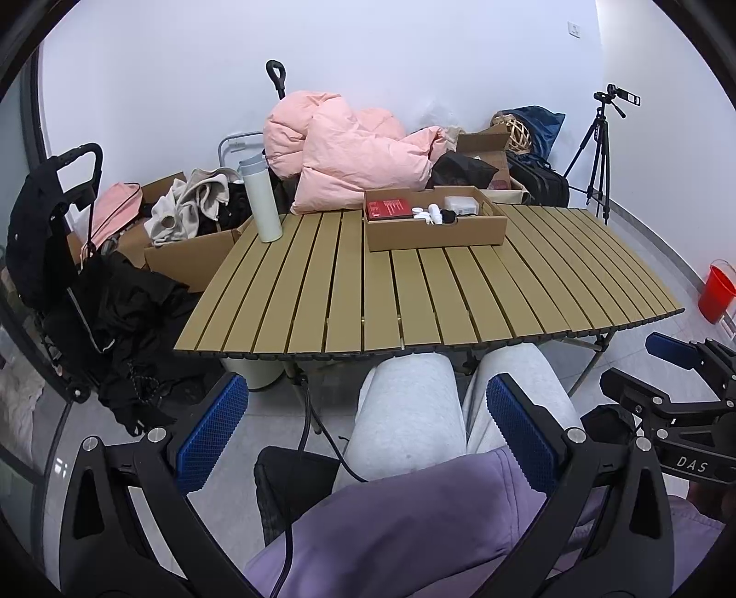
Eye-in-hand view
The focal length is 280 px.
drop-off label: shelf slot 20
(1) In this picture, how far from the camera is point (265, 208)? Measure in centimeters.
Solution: About 58.5 cm.
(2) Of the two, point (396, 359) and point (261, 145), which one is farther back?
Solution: Point (261, 145) is the farther one.
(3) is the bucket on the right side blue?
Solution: No, it's red.
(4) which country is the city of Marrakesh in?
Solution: Morocco
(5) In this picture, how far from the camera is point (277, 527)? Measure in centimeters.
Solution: Depth: 21.1 cm.
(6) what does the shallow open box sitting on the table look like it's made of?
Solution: It looks like it's made of brown cardboard.
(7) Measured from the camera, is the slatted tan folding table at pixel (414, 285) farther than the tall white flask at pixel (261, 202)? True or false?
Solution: false
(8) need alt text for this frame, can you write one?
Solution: A seated person in a purple top and light grey pants faces a slatted table, with black gripper jaws in the foreground and boxes and bedding behind.
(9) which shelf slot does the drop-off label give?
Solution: The label gives shelf slot 20.
